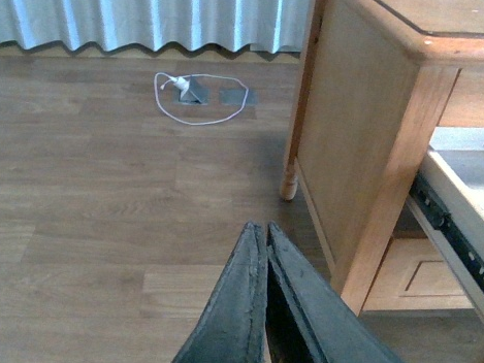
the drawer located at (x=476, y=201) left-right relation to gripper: Right.
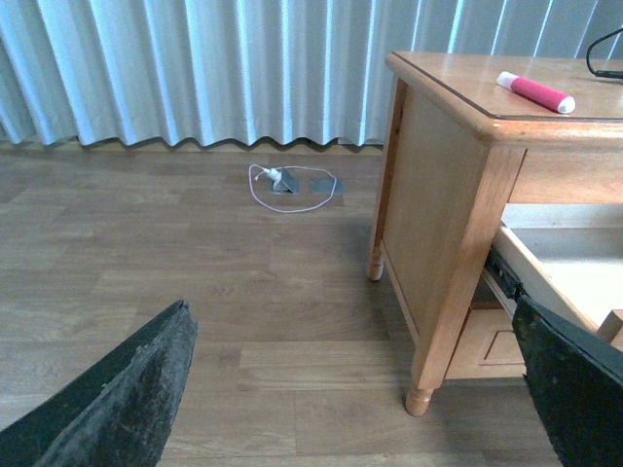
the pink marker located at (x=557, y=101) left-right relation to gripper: Right.
